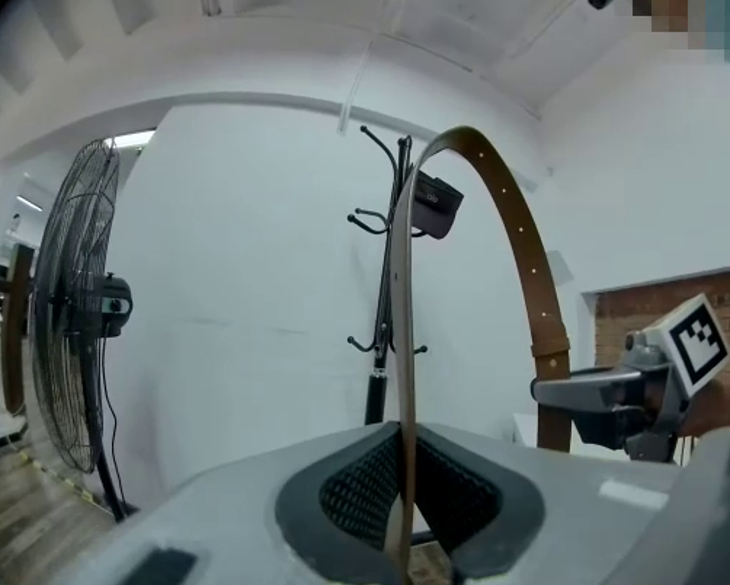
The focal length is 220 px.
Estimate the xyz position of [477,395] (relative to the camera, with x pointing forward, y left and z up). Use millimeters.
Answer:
(855, -512, -473)

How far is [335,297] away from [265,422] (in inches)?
21.27

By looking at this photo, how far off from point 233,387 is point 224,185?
0.830m

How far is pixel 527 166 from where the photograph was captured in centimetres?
119.0

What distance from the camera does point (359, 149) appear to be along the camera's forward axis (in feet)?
3.327

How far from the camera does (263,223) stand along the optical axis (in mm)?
867

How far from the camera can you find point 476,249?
1.021 meters

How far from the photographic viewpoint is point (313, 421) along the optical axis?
0.743 meters

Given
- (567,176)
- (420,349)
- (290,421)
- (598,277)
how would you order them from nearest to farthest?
1. (420,349)
2. (290,421)
3. (598,277)
4. (567,176)

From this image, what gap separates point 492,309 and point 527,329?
284mm

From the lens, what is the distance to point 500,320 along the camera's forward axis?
962mm

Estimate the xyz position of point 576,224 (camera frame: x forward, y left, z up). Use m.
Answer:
(1.000, -1.316, 0.481)

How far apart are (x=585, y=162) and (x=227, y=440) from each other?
8.216ft

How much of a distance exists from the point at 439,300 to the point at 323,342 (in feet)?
1.706

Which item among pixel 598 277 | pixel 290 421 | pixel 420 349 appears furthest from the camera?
pixel 598 277

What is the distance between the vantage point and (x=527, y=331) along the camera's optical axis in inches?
38.82

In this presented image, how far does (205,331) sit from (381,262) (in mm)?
735

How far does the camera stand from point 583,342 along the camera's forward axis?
91.2 centimetres

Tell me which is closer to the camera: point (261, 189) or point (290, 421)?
point (290, 421)

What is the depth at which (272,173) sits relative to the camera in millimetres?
917

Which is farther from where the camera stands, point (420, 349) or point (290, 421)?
point (290, 421)

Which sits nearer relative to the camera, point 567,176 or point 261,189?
point 261,189

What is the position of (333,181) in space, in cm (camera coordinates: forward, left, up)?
(95.4, 14.8, 49.8)
